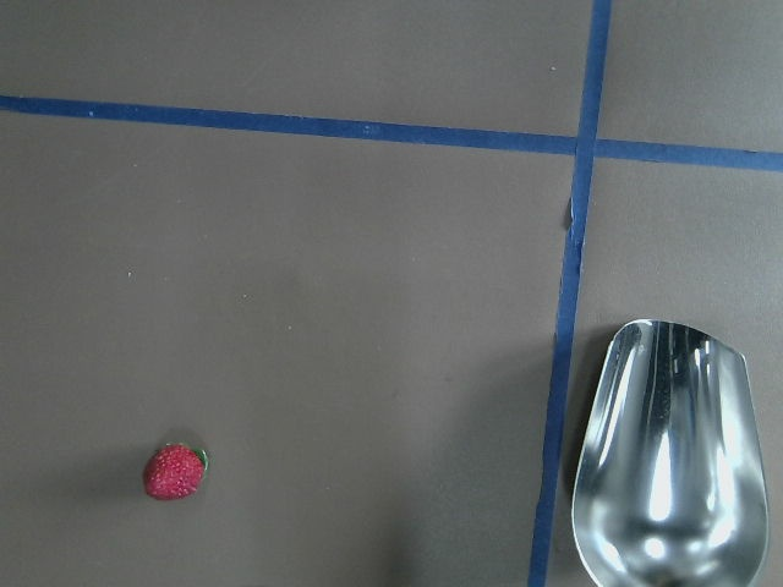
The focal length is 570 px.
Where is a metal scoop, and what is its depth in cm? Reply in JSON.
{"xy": [669, 510], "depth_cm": 29.9}
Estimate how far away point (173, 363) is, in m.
0.337
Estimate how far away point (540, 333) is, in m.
0.321
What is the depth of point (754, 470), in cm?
29.6
